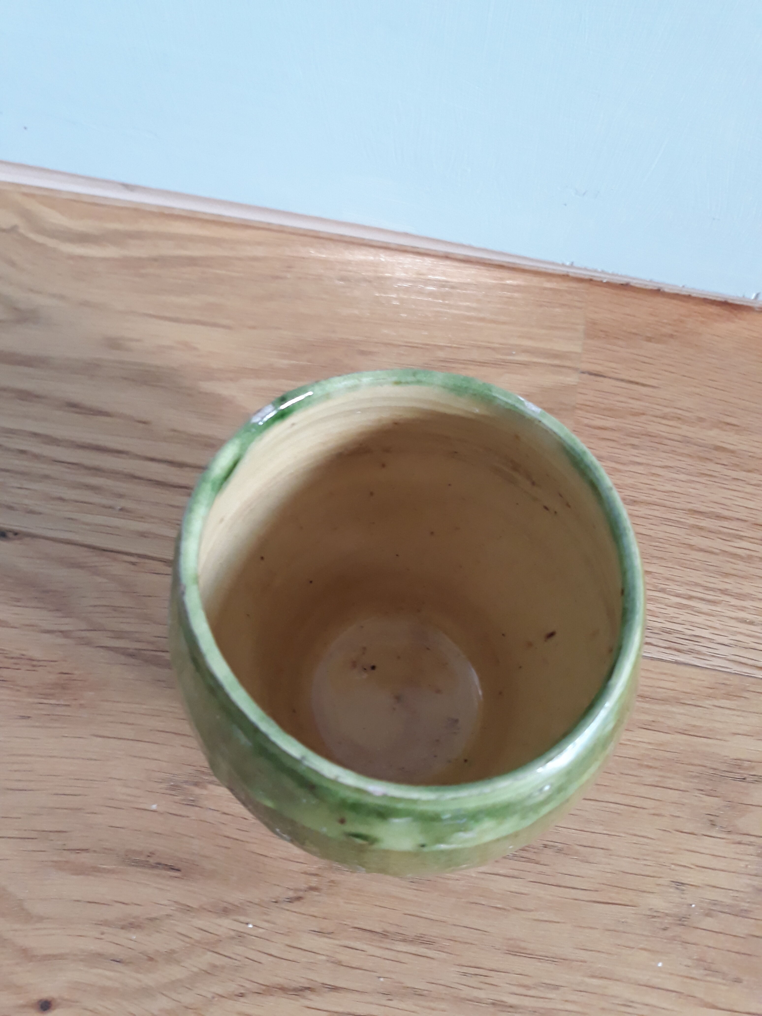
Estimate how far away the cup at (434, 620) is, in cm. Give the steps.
Opposite edges: (406, 369), (406, 874)
Real span ~ 14.4 cm
Apparent span = 874 - 369 = 505 px
Focal length ~ 790 px
Distance from the camera = focal length * real span / apparent span = 790 * 14.4 / 505 = 22.5 cm
